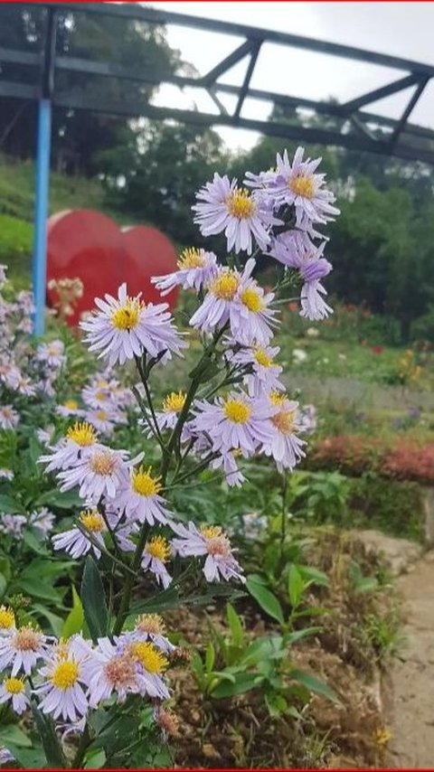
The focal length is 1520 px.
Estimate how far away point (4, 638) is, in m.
0.611
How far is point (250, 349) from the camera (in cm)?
58.2
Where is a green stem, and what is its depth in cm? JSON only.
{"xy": [165, 467], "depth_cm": 59.9}
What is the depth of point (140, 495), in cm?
58.8
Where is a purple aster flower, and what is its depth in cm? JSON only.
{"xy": [131, 329], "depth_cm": 57.3}
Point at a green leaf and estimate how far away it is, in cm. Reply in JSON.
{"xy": [94, 600], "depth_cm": 60.5}
